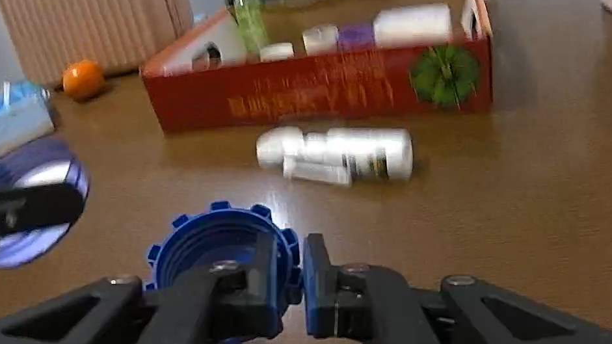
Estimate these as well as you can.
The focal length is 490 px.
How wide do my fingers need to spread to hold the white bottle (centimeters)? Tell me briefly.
roughly 4.1 centimeters

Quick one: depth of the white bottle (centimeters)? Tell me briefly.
33.8 centimeters.

